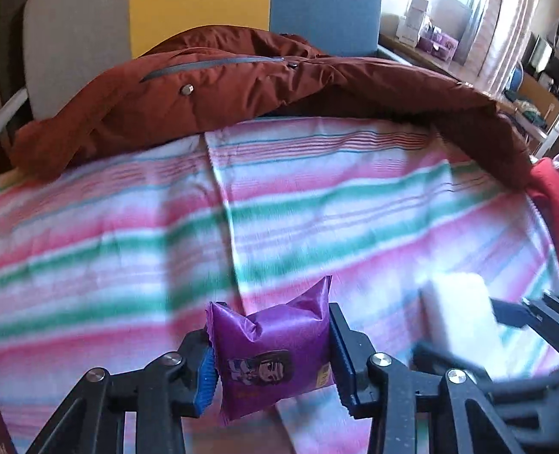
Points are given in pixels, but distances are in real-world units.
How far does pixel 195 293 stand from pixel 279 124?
191mm

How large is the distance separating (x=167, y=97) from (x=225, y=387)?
207 millimetres

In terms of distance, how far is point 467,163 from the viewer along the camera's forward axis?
289 mm

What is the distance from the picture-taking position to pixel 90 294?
0.430 feet

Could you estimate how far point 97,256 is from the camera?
14.7cm

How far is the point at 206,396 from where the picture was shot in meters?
0.071

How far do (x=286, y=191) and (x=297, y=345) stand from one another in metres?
0.131

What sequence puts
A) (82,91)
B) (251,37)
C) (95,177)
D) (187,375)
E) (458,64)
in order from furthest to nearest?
(458,64) > (251,37) > (95,177) > (82,91) > (187,375)

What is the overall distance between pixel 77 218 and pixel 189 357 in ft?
0.525

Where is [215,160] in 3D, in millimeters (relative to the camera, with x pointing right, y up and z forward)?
(-53, 56, 211)

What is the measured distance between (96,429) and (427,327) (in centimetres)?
18.2

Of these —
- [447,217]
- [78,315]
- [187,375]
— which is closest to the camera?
[187,375]

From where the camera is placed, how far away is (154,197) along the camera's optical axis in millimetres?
188

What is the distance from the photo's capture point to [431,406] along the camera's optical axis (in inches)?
2.31

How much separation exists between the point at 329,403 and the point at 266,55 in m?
0.401

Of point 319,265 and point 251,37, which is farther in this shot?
point 251,37

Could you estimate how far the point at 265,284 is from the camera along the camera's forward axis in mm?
152

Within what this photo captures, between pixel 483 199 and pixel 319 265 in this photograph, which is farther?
pixel 483 199

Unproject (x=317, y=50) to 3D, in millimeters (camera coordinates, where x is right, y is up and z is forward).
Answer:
(113, 518, 641)

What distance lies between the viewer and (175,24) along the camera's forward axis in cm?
49.6

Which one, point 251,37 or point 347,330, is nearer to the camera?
point 347,330

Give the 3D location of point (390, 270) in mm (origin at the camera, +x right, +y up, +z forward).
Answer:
(78, -30, 171)

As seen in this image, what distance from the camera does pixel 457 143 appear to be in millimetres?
307
